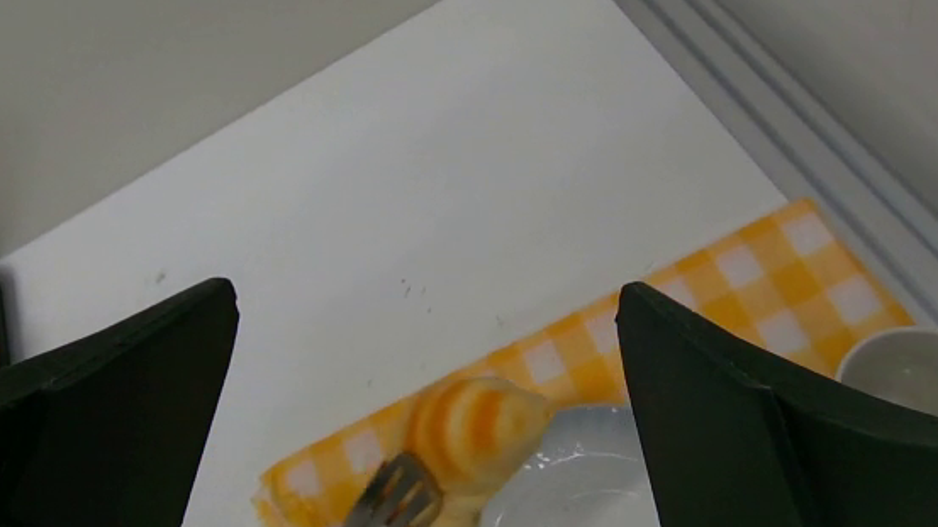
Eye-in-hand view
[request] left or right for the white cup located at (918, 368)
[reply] right
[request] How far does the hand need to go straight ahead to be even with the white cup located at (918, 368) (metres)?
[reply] about 0.085 m
